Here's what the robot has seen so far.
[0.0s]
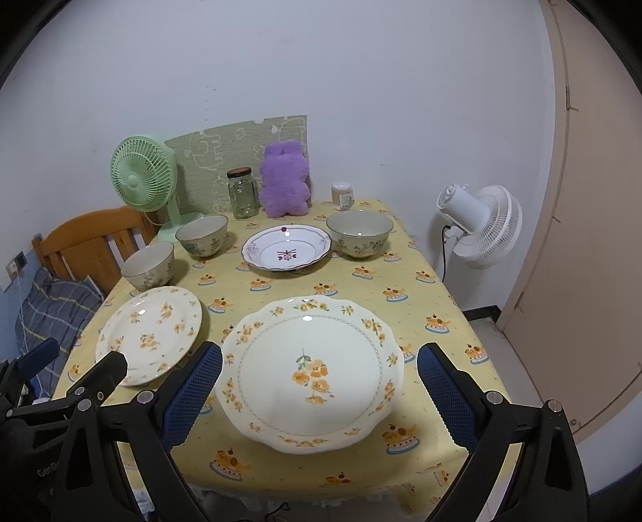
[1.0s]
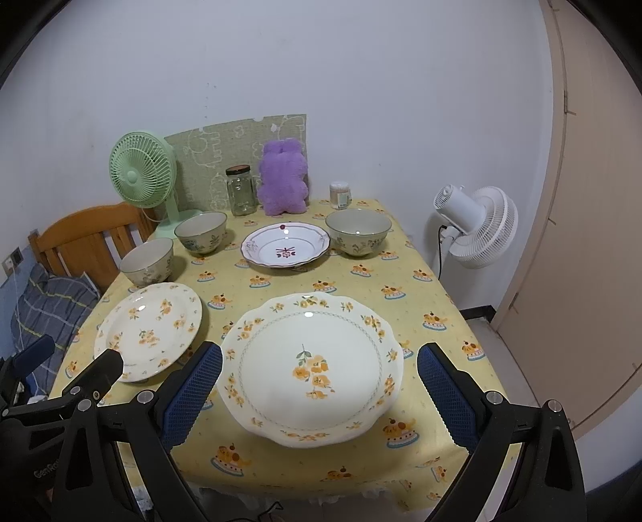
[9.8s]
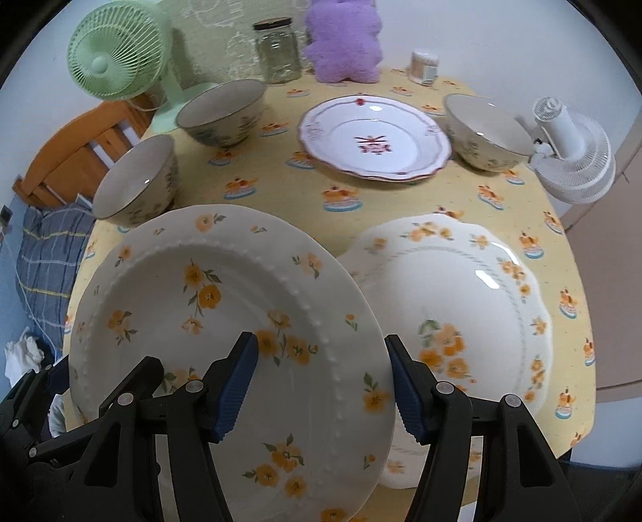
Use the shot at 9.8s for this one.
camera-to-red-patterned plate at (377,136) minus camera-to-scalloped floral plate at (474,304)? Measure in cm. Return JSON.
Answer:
{"value_cm": 9.7}
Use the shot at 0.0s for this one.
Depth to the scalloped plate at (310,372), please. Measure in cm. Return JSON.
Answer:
{"value_cm": 28.0}
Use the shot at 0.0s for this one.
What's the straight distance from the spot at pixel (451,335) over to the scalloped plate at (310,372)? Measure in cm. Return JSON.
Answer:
{"value_cm": 20.5}
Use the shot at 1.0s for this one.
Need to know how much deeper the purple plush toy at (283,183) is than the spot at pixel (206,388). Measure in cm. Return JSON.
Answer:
{"value_cm": 53.5}
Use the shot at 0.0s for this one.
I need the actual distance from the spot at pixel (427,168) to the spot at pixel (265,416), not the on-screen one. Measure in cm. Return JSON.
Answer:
{"value_cm": 82.2}
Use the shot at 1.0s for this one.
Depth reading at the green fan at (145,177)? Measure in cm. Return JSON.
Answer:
{"value_cm": 45.1}
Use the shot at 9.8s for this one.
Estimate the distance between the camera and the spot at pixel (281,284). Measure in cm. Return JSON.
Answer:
{"value_cm": 11.1}
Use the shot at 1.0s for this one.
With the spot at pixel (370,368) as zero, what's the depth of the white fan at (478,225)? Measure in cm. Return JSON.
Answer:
{"value_cm": 35.6}
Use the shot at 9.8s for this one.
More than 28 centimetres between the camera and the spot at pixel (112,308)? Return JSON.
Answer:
{"value": false}
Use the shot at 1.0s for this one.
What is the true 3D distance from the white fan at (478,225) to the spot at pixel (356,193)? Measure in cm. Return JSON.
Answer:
{"value_cm": 40.5}
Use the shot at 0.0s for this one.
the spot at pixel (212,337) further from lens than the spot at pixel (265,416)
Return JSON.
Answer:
{"value": true}
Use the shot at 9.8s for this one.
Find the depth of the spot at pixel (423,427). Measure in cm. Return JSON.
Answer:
{"value_cm": 6.3}
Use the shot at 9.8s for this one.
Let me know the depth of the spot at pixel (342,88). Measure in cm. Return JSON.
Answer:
{"value_cm": 34.3}
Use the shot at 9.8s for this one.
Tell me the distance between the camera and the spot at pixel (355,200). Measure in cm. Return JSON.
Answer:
{"value_cm": 24.1}
